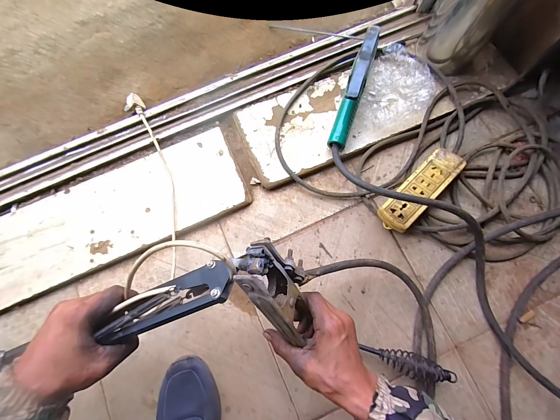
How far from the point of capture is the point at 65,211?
515 millimetres

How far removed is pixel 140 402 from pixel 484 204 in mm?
746

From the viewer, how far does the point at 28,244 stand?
1.622 ft

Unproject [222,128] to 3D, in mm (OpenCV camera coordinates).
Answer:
(-125, -177, 545)

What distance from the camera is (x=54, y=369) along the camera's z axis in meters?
0.243

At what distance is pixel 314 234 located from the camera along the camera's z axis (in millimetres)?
497

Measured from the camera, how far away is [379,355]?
42.7 centimetres

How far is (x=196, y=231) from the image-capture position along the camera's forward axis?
0.508 m

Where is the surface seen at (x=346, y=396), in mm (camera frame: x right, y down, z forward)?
(74, 207, 277)

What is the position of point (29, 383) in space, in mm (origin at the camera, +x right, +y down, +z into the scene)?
(-235, 162, 234)

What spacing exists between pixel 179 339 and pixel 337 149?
46.7 centimetres

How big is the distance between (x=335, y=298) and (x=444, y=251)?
0.232 m

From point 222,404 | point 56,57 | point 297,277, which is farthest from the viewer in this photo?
point 56,57

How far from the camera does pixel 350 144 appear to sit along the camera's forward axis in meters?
0.527

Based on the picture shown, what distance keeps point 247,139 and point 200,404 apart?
1.593 ft

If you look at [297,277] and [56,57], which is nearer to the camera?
[297,277]

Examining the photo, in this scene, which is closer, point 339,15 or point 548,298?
point 548,298

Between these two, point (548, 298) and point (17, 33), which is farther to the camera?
point (17, 33)

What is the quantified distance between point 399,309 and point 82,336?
1.569 ft

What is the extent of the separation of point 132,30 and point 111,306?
0.574 m

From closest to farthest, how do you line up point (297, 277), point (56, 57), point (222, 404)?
point (297, 277) < point (222, 404) < point (56, 57)

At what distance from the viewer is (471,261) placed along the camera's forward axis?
1.580 feet

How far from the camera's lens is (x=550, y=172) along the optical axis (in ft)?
1.674
